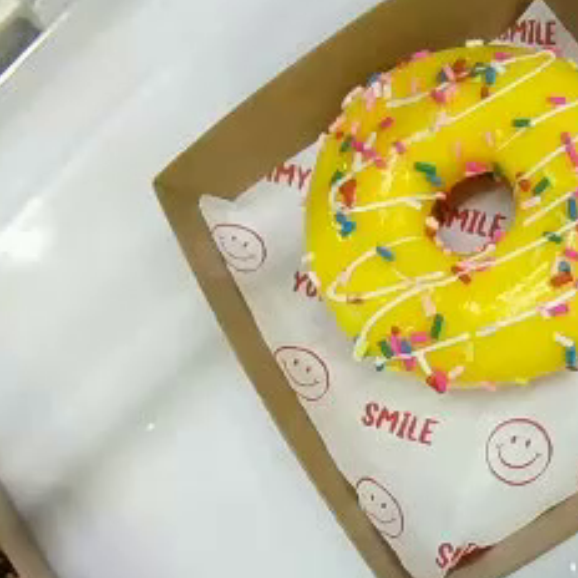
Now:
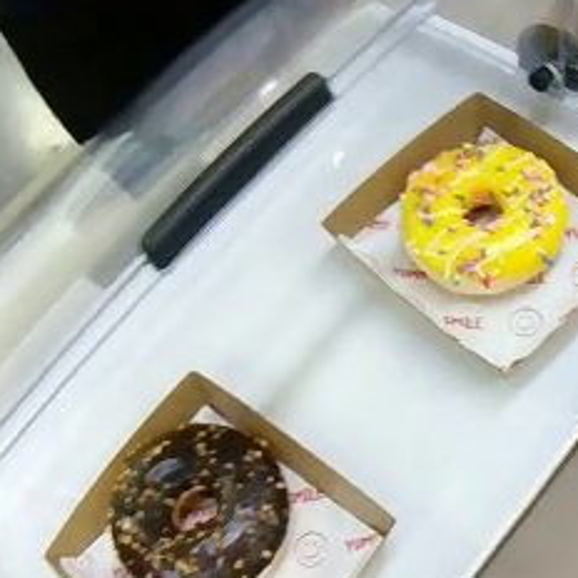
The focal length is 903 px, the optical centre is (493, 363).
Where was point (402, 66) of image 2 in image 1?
out of view
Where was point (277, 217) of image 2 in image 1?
[133, 126]
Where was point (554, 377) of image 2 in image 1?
out of view
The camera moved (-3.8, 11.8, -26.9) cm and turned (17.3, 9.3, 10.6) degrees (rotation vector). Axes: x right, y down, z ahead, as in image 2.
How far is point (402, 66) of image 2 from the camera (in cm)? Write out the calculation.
Same point in image 1: out of view, so can't triangulate
Depth ≈ 57.5 cm
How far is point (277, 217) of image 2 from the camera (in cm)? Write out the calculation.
Same point in image 1: (133, 126)
Lens distortion: too large to triangulate
Depth ≈ 52.9 cm
